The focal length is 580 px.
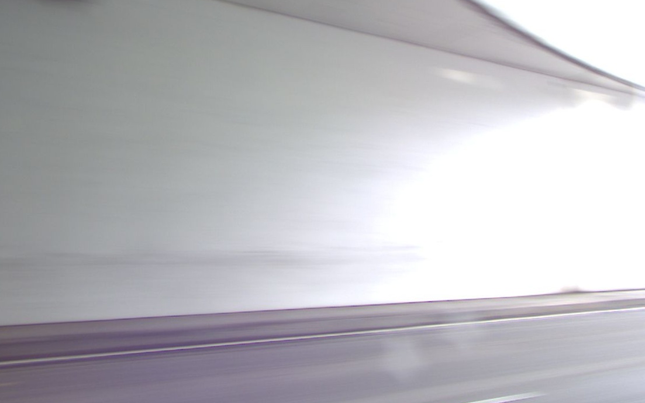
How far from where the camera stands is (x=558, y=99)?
13095 mm

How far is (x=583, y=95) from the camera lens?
44.3ft

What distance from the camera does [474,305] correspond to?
386 inches

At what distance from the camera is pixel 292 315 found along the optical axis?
834 centimetres

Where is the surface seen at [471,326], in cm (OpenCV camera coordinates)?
(211, 170, 798)

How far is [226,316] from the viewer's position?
7.91m

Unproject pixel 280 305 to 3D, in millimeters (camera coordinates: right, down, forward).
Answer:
(-598, 1471, 8413)

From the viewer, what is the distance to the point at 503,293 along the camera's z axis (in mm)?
10340

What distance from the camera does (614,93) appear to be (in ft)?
46.5

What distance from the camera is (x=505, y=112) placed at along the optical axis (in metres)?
12.3

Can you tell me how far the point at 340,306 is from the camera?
8.74 metres
